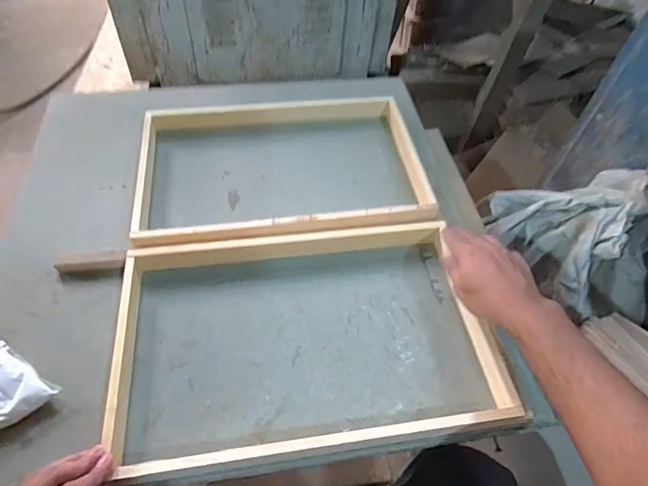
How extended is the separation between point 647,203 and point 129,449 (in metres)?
0.70

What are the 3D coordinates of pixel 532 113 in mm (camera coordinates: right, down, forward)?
(568, -352, 1198)

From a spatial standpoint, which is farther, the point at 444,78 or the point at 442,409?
the point at 444,78

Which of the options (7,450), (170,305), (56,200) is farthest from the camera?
(56,200)

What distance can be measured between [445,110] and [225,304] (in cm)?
110.9

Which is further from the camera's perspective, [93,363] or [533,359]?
[93,363]

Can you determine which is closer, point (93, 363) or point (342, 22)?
point (93, 363)

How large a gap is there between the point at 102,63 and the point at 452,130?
1192 mm

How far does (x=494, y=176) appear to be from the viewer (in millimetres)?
1113

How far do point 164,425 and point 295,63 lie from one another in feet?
3.86

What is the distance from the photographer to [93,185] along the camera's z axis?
23.53 inches

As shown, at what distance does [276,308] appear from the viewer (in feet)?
1.68

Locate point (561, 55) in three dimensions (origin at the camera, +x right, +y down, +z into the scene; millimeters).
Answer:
(721, -570, 1336)

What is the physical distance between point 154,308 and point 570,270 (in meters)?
0.56

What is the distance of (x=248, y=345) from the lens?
1.582ft

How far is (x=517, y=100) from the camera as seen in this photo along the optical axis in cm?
120.0

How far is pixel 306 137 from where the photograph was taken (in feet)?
2.33

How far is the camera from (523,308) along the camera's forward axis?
40.0cm

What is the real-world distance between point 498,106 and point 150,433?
3.886 feet

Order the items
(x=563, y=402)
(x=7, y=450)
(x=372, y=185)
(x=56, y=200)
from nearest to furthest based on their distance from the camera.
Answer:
(x=563, y=402) → (x=7, y=450) → (x=56, y=200) → (x=372, y=185)

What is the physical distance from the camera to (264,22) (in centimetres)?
124.2

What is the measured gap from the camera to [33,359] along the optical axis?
1.477 ft

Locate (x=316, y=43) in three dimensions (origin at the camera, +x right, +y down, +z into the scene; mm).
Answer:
(-23, -601, 1327)
